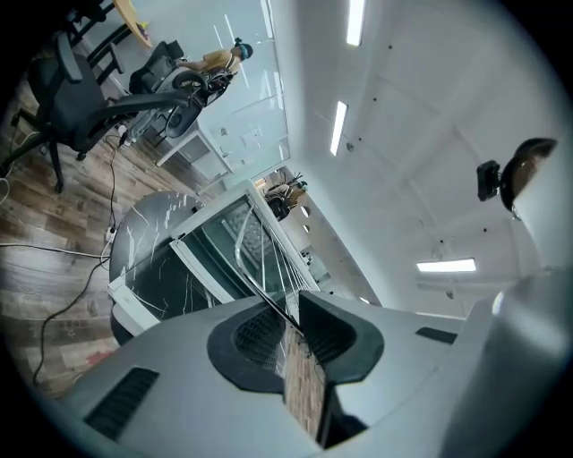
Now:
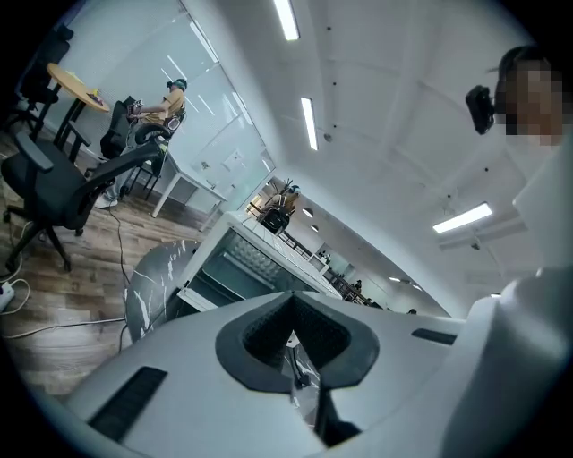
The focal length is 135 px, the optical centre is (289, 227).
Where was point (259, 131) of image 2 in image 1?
[286, 118]
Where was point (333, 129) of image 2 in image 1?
[357, 141]
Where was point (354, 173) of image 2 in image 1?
[361, 189]
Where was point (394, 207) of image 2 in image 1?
[387, 233]
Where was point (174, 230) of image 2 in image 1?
[173, 185]
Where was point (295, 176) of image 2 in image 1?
[305, 173]
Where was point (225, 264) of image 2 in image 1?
[220, 230]
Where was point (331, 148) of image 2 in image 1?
[349, 159]
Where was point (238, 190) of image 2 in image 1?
[246, 168]
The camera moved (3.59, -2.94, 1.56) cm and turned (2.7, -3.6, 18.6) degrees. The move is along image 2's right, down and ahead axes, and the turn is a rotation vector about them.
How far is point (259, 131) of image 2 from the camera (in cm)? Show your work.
Match in image 1: (286, 118)
Lens distortion: too large to triangulate
Depth ≈ 285.2 cm
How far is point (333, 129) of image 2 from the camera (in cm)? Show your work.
Match in image 1: (357, 141)
Lens distortion: too large to triangulate
Depth ≈ 282.6 cm
